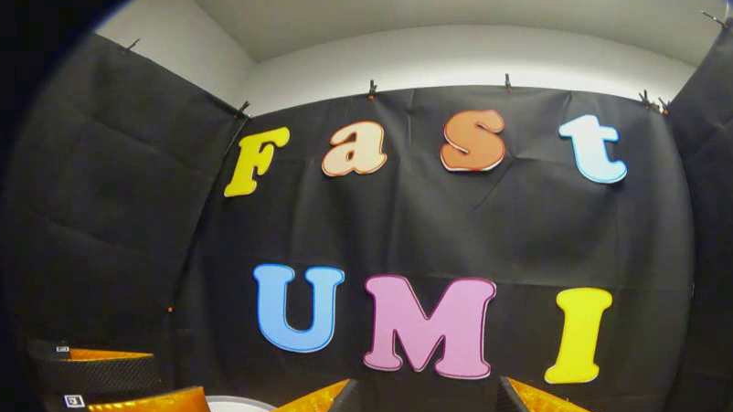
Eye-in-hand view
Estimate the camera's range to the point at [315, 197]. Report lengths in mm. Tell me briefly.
Roughly 956 mm from the viewpoint.

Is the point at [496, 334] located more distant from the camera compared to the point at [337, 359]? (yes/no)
No

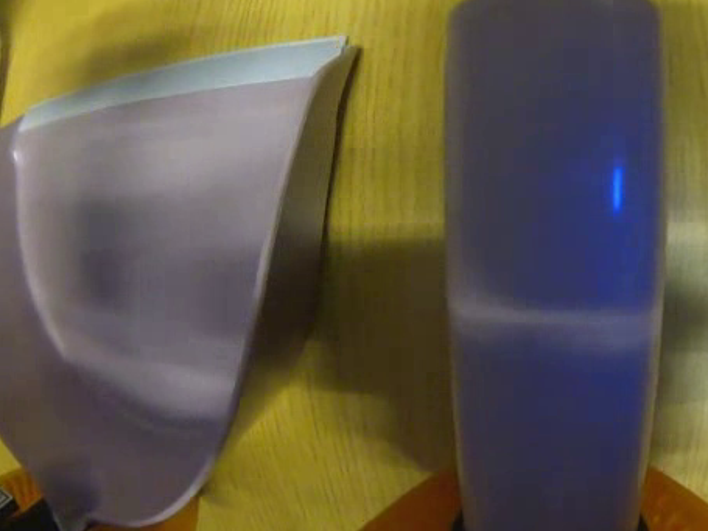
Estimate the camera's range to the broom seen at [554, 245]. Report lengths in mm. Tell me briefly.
Roughly 64 mm from the viewpoint.

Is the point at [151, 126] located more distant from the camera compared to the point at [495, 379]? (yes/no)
Yes

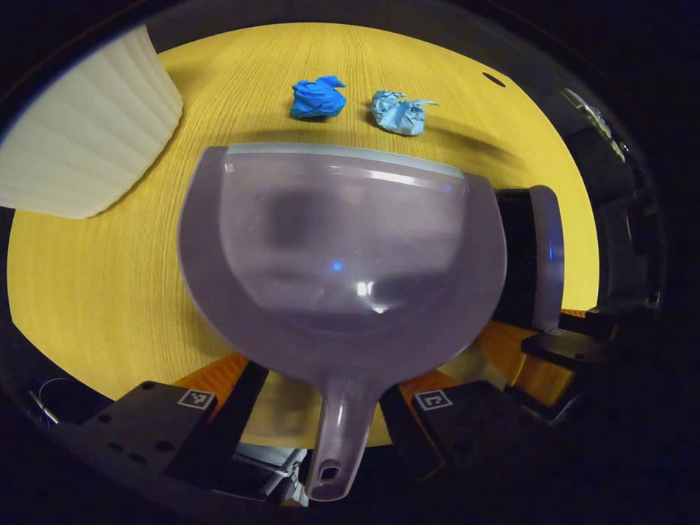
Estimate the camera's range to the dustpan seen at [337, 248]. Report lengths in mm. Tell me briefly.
Roughly 158 mm from the viewpoint.

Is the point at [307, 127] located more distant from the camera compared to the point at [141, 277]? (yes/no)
Yes

